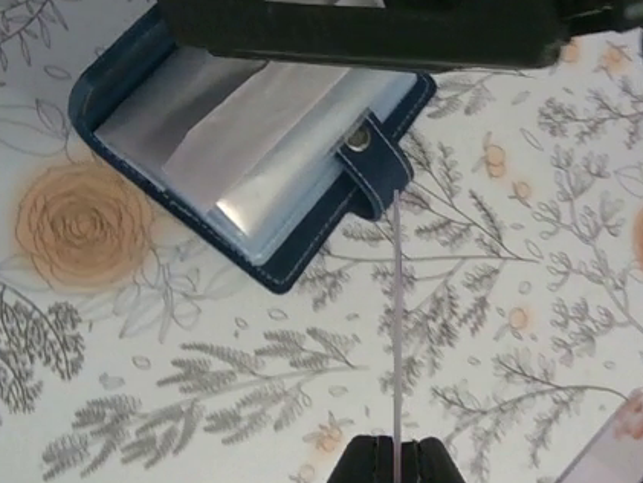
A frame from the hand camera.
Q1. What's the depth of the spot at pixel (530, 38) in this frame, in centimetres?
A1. approx. 12.3 centimetres

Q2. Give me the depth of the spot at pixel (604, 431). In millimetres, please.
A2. approx. 293 millimetres

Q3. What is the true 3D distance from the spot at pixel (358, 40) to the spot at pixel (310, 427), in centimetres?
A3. approx. 15.2 centimetres

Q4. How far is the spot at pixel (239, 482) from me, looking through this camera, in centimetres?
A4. approx. 22.9 centimetres

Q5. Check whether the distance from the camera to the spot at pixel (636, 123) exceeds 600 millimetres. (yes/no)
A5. no

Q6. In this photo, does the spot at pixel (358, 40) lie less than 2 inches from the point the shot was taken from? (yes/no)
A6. no

